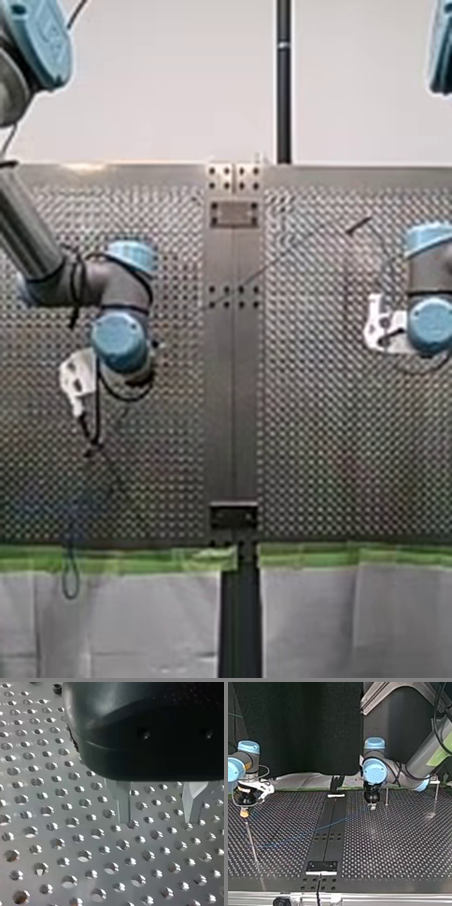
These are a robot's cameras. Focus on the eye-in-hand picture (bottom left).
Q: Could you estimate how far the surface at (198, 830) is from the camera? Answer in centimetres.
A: 22.0 centimetres, roughly.
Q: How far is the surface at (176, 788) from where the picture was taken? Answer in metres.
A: Depth: 0.244 metres.
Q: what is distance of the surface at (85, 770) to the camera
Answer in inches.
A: Roughly 9.4 inches.
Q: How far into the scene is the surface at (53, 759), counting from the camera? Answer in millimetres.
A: About 240 millimetres.
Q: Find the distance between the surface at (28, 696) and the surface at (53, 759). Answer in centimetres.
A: They're about 8.7 centimetres apart.
